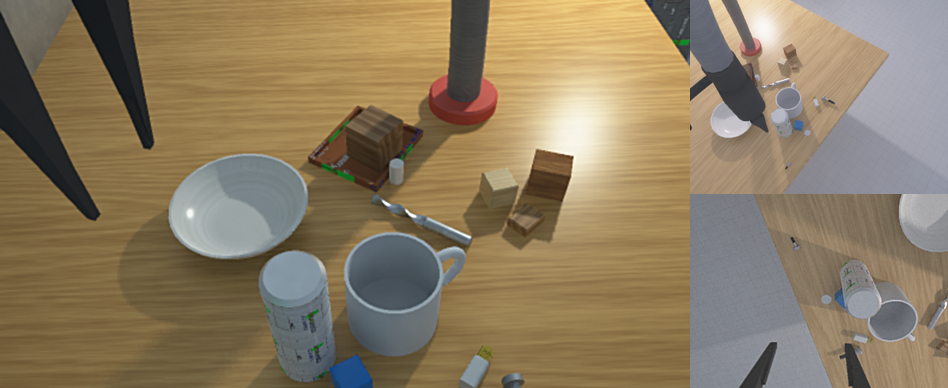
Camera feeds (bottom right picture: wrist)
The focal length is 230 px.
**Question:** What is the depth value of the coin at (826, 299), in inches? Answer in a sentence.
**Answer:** From where the picture was taken, the coin at (826, 299) is about 18.7in away.

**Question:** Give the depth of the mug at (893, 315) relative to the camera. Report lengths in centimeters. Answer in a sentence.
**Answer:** The depth of the mug at (893, 315) is 48.5cm.

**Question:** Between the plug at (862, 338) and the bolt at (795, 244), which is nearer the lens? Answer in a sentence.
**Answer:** Between the plug at (862, 338) and the bolt at (795, 244), the nearer to the camera turns out to be the bolt.

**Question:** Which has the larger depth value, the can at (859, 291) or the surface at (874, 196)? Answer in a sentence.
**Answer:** Of the can at (859, 291) and the surface at (874, 196), the more remote from the camera is the surface at (874, 196).

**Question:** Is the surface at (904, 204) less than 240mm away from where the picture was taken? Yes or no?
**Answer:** no

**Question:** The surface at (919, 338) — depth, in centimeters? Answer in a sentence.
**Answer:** In this image, the depth of the surface at (919, 338) is roughly 51.2cm.

